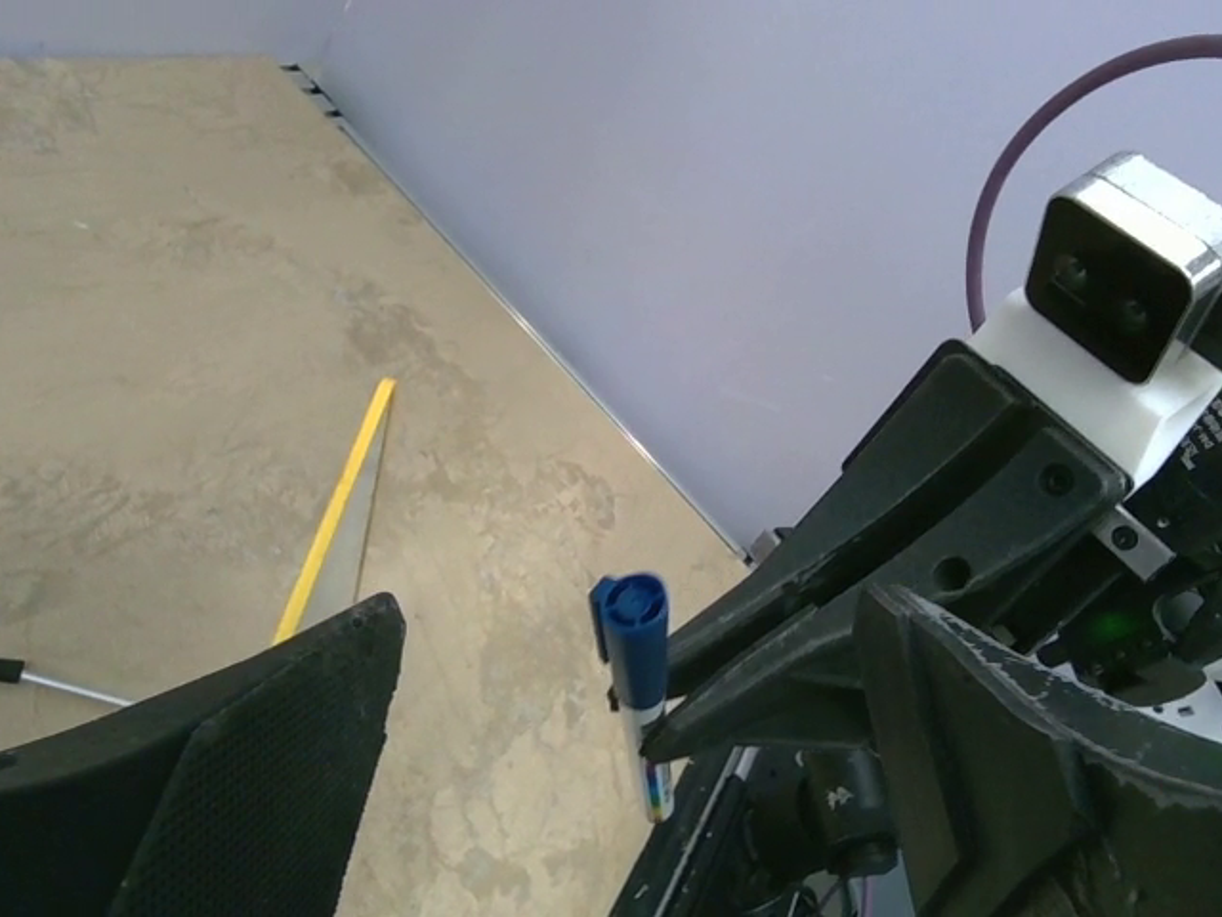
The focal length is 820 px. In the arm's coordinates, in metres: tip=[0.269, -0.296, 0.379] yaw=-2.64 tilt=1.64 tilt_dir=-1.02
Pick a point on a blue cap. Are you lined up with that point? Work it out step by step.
Blue cap: at (625, 600)
Spot straight below the gripper: (642, 600)
Gap right in the picture ≈ -0.005 m
Gap up in the picture ≈ -0.004 m
Picture right, in the arm's axes = (cos(yaw), sin(yaw)) = (cos(-2.64), sin(-2.64)) = (-0.877, -0.481)
Picture up, in the arm's axes = (-sin(yaw), cos(yaw)) = (0.481, -0.877)
Move = gap right · picture right + gap up · picture up = -0.005 · (-0.877, -0.481) + (-0.004) · (0.481, -0.877) = (0.002, 0.006) m
Target = tip + move = (0.269, -0.296) + (0.002, 0.006) = (0.271, -0.290) m
Distance to move = √(0.002² + 0.006²) = 0.006 m
Lined up (within 0.02 m)? 0.006 < 0.02, so yes
